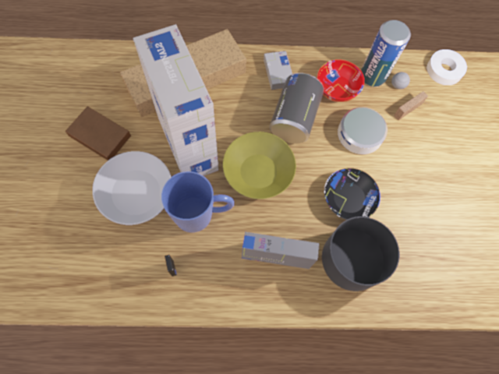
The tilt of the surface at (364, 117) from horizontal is 0 degrees.
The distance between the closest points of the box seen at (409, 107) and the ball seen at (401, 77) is 3.0 centimetres.
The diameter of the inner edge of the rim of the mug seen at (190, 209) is 7.5 centimetres.
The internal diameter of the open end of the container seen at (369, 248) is 10.5 centimetres.
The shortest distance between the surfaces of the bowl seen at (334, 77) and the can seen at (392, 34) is 1.0 centimetres.
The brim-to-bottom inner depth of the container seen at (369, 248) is 7.0 centimetres.
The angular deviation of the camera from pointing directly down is 21 degrees.
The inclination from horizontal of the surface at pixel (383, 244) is 88 degrees.
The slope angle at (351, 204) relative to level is 0 degrees.
